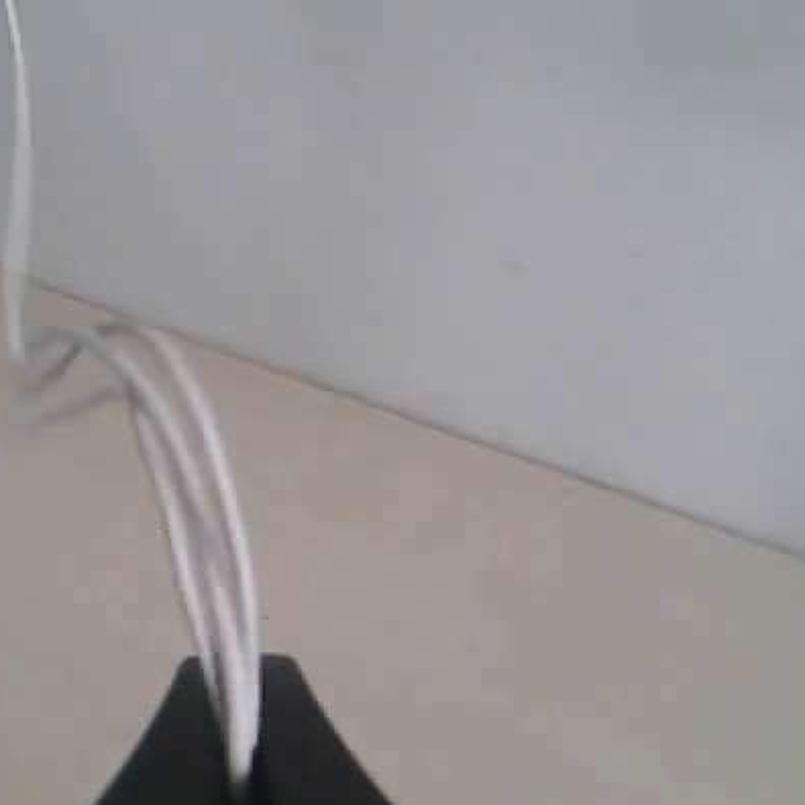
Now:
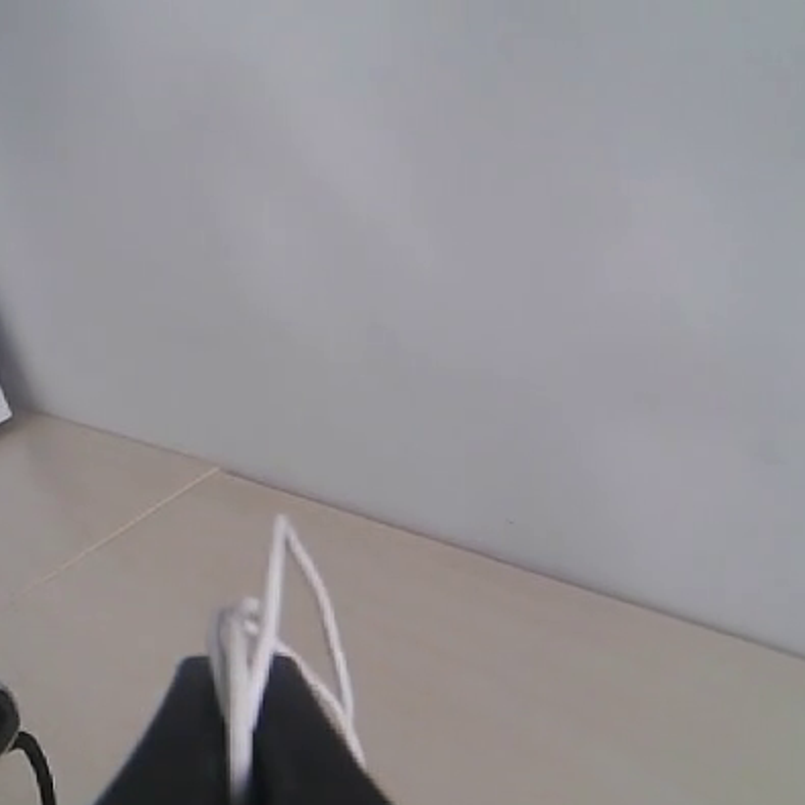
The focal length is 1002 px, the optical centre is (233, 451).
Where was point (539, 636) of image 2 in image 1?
[301, 438]
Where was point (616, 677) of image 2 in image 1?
[366, 474]
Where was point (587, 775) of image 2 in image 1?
[331, 556]
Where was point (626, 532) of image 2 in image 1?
[389, 341]
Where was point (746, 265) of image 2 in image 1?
[520, 68]
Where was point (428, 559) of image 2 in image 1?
[205, 366]
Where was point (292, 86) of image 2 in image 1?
out of view
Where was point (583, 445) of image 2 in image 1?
[358, 252]
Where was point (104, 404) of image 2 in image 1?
out of view
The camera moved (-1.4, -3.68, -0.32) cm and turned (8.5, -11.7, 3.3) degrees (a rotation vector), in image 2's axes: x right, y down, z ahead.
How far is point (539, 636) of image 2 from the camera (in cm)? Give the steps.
Match in image 1: (301, 438)
Lens distortion: small
With the camera's turn undone = (301, 438) rotated by (-8.5, 11.7, -3.3) degrees = (518, 580)
Shift in y = 580 − 636 = -56 px
Pixels from centre = 580 − 451 = 129 px
Depth = (focal length × move down − pixels from centre × move ahead) ÷ shift = (1002 × (-3.68) − 129 × (-0.32)) ÷ (-56) = (-3687.36 − (-41.28)) ÷ (-56) = -3646.08 ÷ (-56) = 65.1 cm
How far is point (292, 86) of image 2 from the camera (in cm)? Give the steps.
Match in image 1: out of view, so can't triangulate
Depth by eye ≈ 66.8 cm
